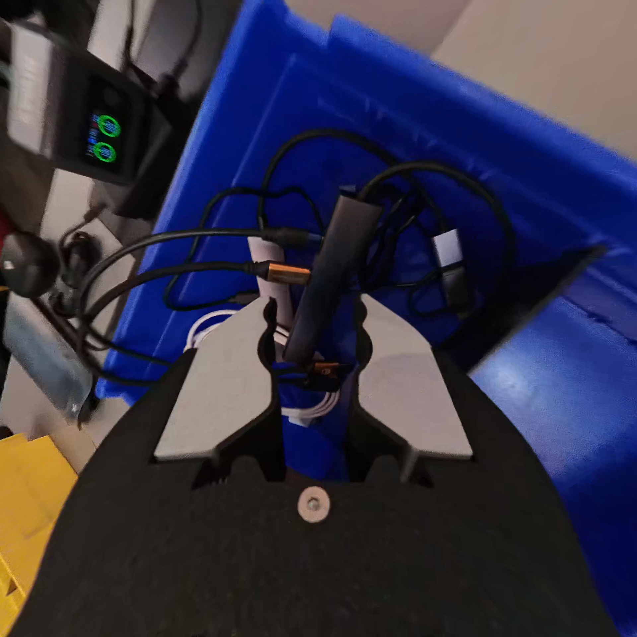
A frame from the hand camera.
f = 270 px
Which is closer: the black plug located at x=286, y=237, the spot at x=174, y=61?
black plug located at x=286, y=237
From the camera's point of view, is the blue bin located at x=431, y=144 or the gold plug located at x=288, y=274 farther away?
gold plug
Which sits closer to the camera, the spot at x=384, y=48 or the hub located at x=332, y=272, in this frame?
spot at x=384, y=48
Estimate the distance from the camera to the spot at x=228, y=62. I need it in cm.
9.9
